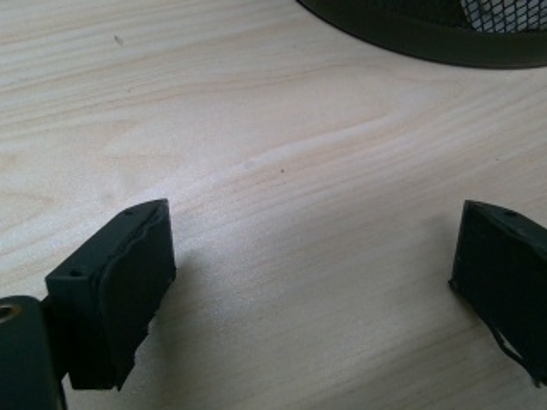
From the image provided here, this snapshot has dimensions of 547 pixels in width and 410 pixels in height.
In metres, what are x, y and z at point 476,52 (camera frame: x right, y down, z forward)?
(0.075, -0.057, 0.134)

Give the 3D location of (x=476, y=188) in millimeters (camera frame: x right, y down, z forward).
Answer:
(66, -5, 119)

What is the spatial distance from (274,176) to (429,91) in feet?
0.229

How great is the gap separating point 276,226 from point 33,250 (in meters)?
0.072

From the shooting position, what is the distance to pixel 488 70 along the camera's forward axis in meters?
0.142

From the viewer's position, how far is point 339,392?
92 millimetres

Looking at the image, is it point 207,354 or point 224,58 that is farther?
point 224,58

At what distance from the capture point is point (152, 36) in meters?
0.153

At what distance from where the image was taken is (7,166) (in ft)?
0.406

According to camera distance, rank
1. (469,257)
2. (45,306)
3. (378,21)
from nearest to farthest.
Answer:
(45,306)
(469,257)
(378,21)

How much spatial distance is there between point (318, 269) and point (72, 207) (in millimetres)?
78

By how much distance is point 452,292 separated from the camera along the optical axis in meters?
0.103

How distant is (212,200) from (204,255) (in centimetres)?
1.8

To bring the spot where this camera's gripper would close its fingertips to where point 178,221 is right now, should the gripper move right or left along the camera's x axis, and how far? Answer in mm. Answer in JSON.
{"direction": "left", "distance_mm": 42}

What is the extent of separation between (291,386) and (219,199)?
0.190 feet

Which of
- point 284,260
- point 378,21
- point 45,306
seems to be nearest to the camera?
point 45,306

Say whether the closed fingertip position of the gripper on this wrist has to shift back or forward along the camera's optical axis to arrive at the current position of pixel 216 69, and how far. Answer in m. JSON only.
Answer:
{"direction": "forward", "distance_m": 0.032}

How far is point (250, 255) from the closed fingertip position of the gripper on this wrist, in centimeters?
2.2

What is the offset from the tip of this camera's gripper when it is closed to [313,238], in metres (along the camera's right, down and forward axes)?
(-0.001, 0.004, -0.001)

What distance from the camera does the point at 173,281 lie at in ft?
0.334

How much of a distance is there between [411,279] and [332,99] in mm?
70

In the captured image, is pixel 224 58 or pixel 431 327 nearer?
pixel 431 327

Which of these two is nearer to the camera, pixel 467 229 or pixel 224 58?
pixel 467 229

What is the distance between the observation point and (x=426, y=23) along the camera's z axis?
0.424ft

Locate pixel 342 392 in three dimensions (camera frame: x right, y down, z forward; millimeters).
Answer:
(17, 47, 92)

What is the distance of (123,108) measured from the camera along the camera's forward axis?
0.443 ft

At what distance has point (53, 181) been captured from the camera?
0.121 meters
